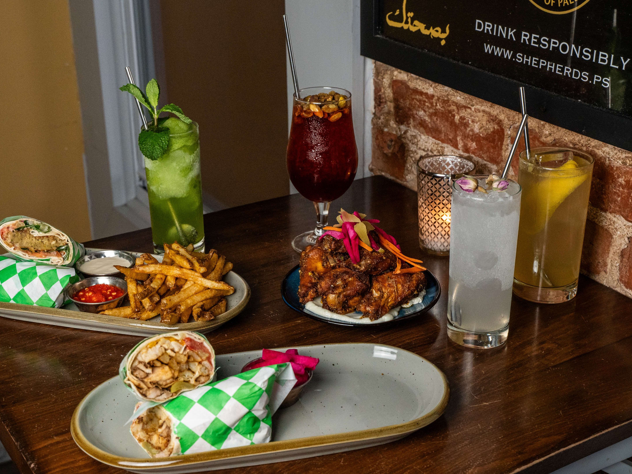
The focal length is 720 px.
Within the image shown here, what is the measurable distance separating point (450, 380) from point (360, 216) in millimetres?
312

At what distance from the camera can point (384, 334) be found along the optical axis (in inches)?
40.6

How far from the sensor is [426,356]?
0.98 metres

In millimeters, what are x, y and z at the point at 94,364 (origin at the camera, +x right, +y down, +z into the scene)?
(-296, 170, 961)

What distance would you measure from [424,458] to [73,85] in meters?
2.27

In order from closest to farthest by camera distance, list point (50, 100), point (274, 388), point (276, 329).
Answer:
point (274, 388) → point (276, 329) → point (50, 100)

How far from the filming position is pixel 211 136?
2399 mm

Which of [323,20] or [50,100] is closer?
[323,20]

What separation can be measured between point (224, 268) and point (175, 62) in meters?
1.50

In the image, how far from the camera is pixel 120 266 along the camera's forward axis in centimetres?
109

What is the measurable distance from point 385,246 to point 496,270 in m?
0.21

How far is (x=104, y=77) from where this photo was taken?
97.9 inches

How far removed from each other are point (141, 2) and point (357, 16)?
3.84 feet

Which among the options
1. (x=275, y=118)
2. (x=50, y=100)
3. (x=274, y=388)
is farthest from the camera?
(x=50, y=100)

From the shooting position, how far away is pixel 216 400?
753 millimetres

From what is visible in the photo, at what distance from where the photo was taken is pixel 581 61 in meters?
1.11

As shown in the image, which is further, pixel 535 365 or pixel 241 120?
pixel 241 120

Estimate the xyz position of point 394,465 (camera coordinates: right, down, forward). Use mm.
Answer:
(85, 247, 770)

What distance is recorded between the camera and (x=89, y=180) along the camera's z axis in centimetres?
278

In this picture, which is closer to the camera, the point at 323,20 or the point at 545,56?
the point at 545,56

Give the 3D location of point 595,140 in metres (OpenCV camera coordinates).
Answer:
(0.44, -0.15, 1.13)

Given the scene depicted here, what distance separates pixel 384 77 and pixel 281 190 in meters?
0.63

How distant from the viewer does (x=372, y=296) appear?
1.04 meters
